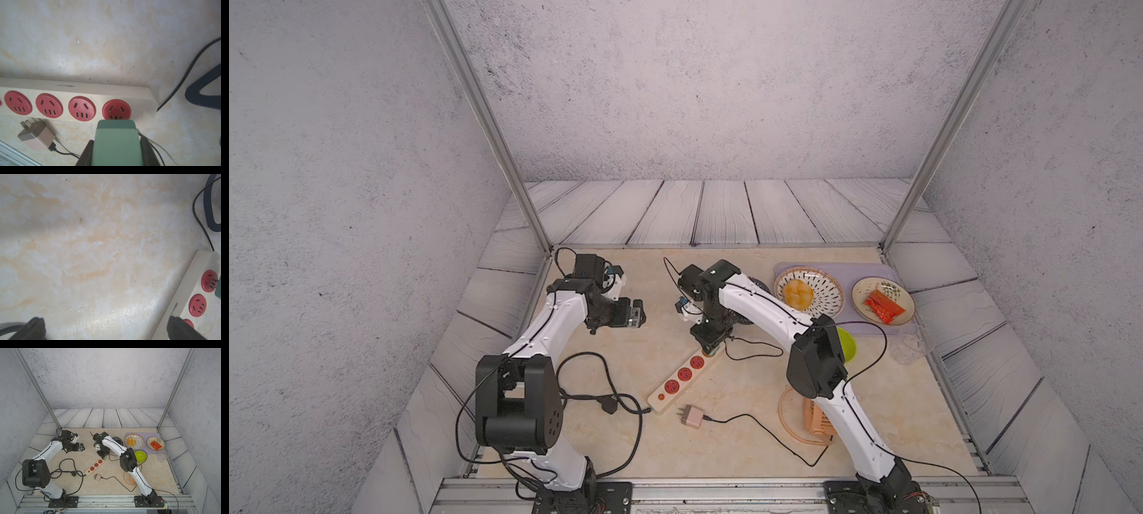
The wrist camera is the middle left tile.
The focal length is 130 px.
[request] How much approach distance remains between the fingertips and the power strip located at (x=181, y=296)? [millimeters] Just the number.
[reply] 106
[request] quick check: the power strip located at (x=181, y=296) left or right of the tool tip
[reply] right
